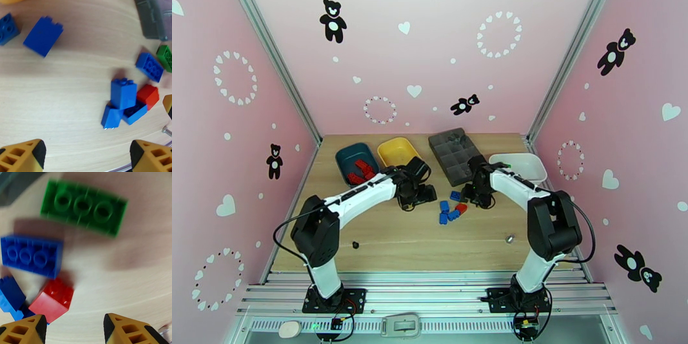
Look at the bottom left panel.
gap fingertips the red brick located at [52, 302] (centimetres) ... 3.0
